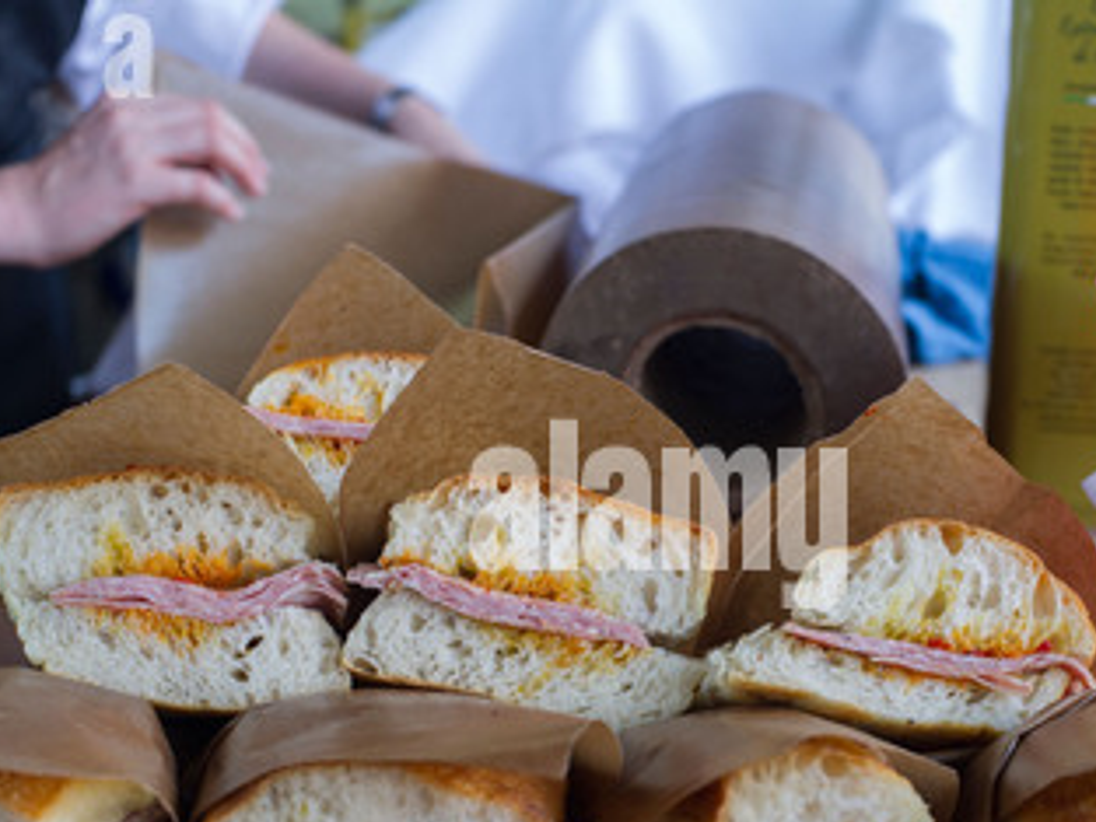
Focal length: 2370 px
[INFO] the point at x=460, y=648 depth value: 0.691m
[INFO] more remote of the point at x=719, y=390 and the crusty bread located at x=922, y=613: the point at x=719, y=390
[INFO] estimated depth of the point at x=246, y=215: 1.010m
